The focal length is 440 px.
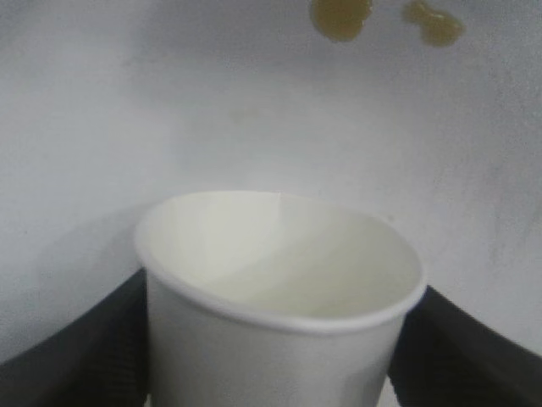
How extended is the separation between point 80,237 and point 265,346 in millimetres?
102

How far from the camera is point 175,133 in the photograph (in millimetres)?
147

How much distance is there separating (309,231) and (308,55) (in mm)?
58

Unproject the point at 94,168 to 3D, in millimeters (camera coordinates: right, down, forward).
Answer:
(-62, -8, 149)

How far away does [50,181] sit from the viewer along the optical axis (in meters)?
0.150

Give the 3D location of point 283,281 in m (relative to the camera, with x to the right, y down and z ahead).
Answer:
(0.002, 0.030, 0.145)

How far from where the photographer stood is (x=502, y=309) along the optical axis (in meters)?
0.152

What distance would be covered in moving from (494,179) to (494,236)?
20 millimetres

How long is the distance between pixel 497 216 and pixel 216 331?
4.45 inches

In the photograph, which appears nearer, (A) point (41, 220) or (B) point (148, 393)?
(B) point (148, 393)

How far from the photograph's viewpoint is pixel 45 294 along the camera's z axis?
154 mm

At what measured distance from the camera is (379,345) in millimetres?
88

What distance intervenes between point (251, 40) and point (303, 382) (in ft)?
0.351

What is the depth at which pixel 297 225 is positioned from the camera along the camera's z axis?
0.467 ft

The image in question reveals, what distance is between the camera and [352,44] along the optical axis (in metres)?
0.143

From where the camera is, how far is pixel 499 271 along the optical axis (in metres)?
0.151

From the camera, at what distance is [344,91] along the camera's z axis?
145 millimetres

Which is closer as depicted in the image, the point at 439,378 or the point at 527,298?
the point at 439,378

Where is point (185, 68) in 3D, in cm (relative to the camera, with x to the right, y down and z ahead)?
(-3.0, -4.1, 14.5)

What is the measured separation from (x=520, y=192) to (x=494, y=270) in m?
0.028
